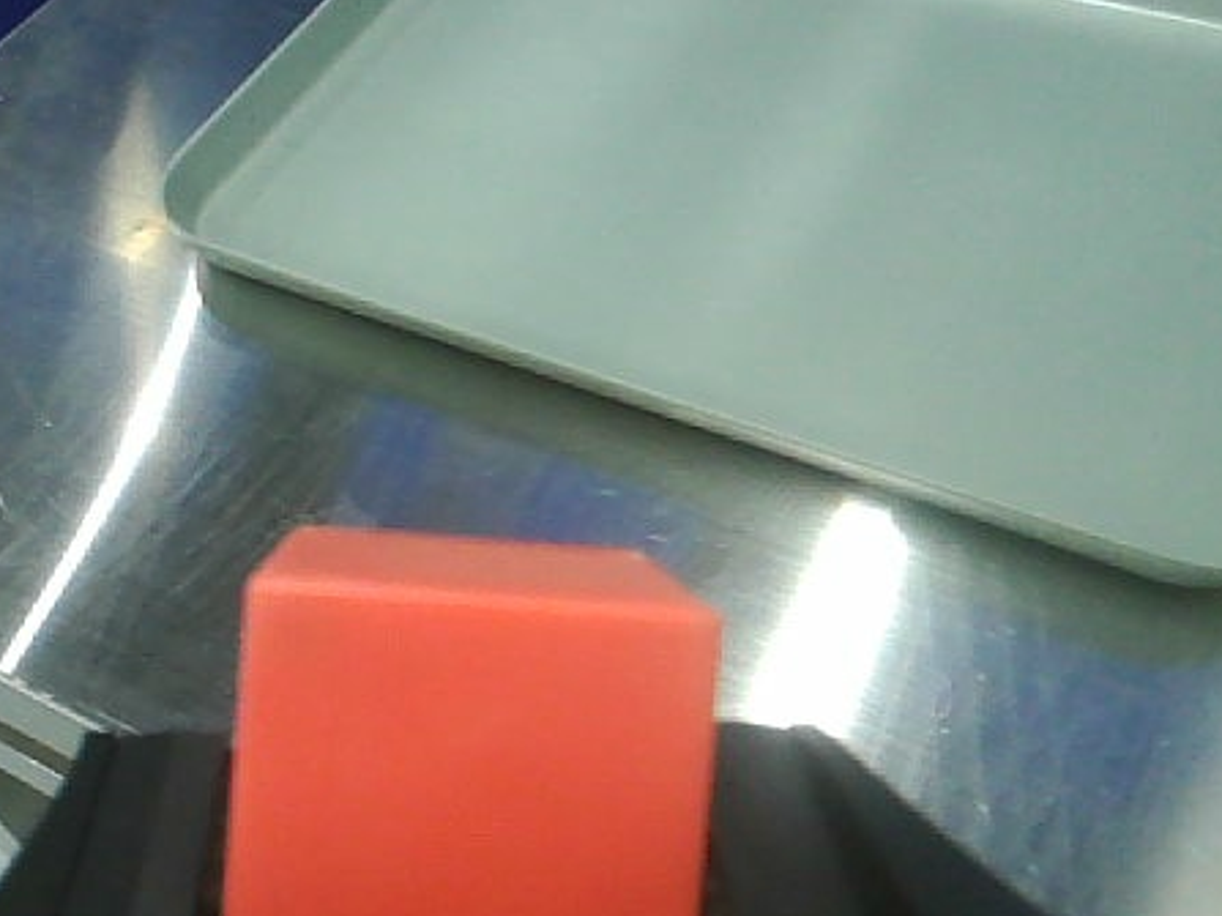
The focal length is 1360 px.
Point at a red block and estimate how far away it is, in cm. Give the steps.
Pixel: (477, 736)
Opposite edges: (232, 785), (706, 819)
Apparent span = √((706 - 232)² + (819 - 785)²) = 475 px
Actual span ≈ 3.3 cm
Depth = focal length × actual span / apparent span = 1360 × 3.3 / 475 = 9.4 cm
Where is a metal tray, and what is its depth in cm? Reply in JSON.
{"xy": [925, 203], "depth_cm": 39.2}
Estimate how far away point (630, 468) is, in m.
0.354
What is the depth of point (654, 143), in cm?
42.1
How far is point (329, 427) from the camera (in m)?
0.377
